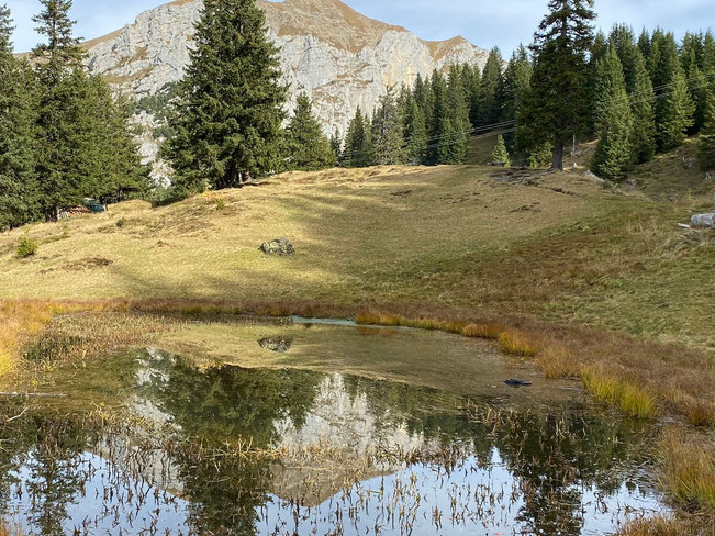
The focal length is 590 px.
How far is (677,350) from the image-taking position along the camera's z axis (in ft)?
60.4

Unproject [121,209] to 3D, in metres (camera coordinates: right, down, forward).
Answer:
(-23.46, -5.84, 56.10)

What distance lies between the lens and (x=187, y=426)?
11229 mm

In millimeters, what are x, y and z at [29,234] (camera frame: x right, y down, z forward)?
(-27389, -2822, 46121)

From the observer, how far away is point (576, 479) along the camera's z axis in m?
9.71

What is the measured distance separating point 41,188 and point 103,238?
15942 mm

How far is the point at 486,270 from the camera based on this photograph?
35846 mm

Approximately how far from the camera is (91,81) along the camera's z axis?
67960mm

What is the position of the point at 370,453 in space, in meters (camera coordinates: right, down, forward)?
(0.18, 3.25, 10.47)

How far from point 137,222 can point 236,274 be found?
16976mm

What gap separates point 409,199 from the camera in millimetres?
53898

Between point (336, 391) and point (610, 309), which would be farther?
point (610, 309)

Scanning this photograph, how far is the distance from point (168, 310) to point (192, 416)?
1718 cm

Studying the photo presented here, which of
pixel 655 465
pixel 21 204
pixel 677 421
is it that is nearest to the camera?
pixel 655 465

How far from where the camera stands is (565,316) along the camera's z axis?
26.8 m

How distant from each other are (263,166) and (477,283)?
30330 mm

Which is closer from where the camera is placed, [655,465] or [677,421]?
[655,465]

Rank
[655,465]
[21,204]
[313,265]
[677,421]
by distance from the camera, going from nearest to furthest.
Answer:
[655,465], [677,421], [313,265], [21,204]

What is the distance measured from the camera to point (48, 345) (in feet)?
62.1

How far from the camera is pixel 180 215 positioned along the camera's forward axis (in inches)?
1912

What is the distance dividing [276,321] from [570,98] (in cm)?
3747

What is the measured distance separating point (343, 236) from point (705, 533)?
38.0m

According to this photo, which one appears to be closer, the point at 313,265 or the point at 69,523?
the point at 69,523
